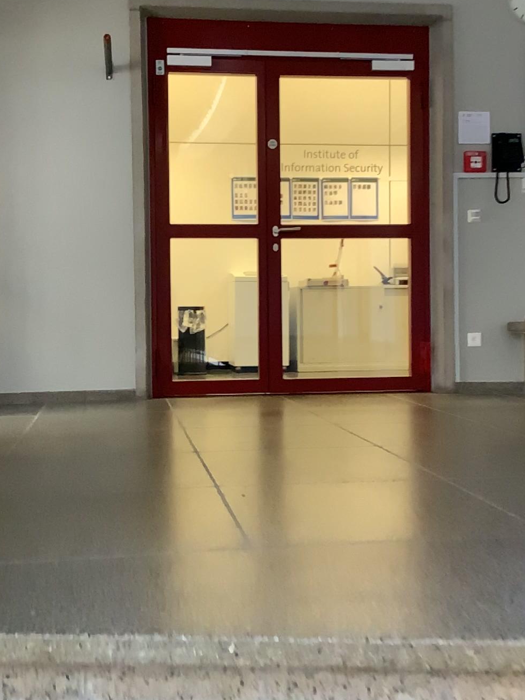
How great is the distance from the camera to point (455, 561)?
71.0 inches

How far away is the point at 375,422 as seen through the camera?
403 centimetres

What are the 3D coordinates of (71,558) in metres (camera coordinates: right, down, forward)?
(-0.41, 0.45, 1.84)

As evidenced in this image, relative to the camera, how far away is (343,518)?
7.14ft

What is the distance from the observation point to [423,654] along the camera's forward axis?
1.46m

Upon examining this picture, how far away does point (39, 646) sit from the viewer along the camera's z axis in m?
1.49

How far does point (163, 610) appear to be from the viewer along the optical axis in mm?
1558

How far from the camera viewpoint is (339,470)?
2820 millimetres

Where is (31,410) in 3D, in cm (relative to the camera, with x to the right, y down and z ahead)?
(-121, 31, 446)

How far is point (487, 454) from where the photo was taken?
3103 millimetres

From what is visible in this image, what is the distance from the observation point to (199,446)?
3.27 m

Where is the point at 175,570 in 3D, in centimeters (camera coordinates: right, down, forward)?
(-18, 45, 176)
